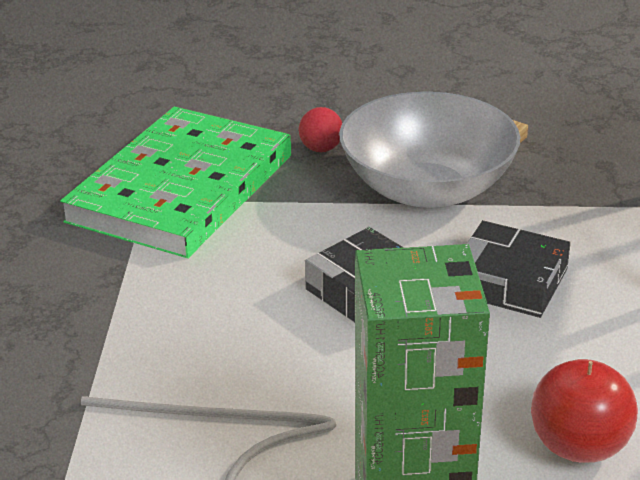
1. The bowl at <429, 146> — depth?
122.4 cm
2. How far does the camera sit from the spot at pixel <421, 112>?
122.7 cm
3. Give the depth of the box at <518, 266> relative to the camera.
103.3 cm
4. how far the box at <518, 266> from the bowl at <429, 146>
22.8 cm
5. Who's closer to the camera, the spot at pixel <558, 196> or the spot at pixel <415, 396>?
the spot at pixel <415, 396>
